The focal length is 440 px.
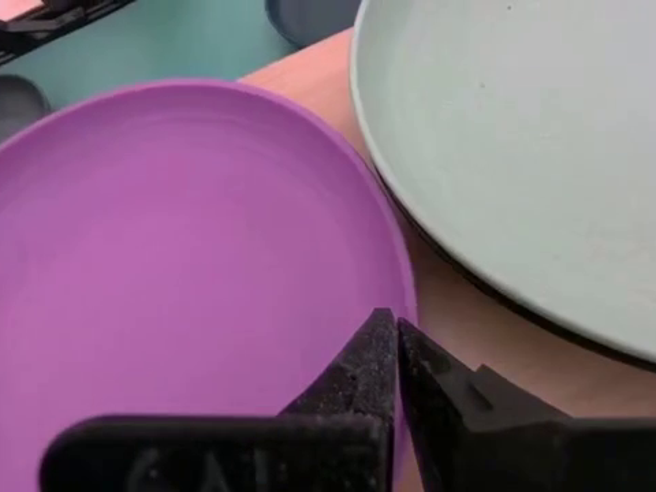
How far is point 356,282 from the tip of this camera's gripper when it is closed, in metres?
0.031

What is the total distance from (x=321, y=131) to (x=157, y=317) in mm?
87

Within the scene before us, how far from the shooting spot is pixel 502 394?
0.063 m

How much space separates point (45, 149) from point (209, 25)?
307mm

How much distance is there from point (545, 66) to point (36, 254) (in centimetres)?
21.1

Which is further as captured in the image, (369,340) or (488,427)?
(369,340)

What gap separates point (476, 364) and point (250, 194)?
0.099 metres

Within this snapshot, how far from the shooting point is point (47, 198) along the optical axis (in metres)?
0.185

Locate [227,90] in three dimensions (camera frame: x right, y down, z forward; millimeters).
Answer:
(-39, -60, 172)

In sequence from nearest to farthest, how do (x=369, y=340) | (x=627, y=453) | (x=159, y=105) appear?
(x=627, y=453), (x=369, y=340), (x=159, y=105)

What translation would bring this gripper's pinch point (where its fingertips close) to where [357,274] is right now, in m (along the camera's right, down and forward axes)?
(-0.005, -0.010, 0.029)

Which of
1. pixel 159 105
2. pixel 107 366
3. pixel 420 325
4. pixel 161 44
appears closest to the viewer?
pixel 420 325

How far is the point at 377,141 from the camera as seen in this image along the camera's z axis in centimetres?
13.2

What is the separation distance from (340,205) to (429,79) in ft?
0.192

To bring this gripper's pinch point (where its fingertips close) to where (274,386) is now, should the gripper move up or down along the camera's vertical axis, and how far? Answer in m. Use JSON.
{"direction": "down", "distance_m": 0.024}

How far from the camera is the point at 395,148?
0.457 feet

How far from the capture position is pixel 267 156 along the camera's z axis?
168mm

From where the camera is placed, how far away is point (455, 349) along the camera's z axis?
0.413 feet

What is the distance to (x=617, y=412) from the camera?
110mm

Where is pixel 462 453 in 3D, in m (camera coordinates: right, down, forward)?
(0.018, 0.028, 0.059)

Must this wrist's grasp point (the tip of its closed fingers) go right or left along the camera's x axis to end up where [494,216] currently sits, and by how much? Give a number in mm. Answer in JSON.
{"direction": "right", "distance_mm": 37}

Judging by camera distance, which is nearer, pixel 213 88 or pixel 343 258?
pixel 343 258

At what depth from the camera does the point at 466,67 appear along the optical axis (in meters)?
0.163

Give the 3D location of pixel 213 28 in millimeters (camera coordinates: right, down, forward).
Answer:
(-111, -212, 433)

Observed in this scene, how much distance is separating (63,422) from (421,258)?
129 mm

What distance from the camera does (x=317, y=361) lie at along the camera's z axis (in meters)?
0.134

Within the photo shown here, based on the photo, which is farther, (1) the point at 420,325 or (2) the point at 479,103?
(2) the point at 479,103
